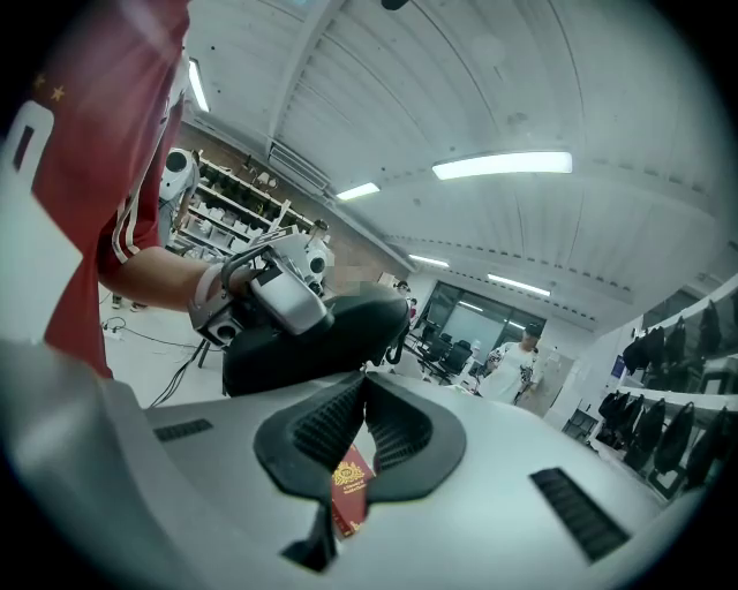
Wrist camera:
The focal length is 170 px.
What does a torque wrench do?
It tightens a bolt or nut to a chosen torque.

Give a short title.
Gripper view of a busy workspace

Where along the depth axis is the point at (340,335), counting from the camera in m? Format: JSON
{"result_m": 0.10}

Is the spot at (443,369) more in the foreground than the spot at (216,198)? Format: JSON
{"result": false}

Range to the spot at (294,288) in m? Format: JSON
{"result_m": 0.11}

Depth reading at the spot at (318,216) in m? Format: JSON
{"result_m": 4.03}

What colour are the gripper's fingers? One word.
Black

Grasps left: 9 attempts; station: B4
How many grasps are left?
9 attempts

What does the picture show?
A fisheye view over a gripper in a bright workshop-like room, with someone in a red and white shirt at the left and shelves and another person in the background.

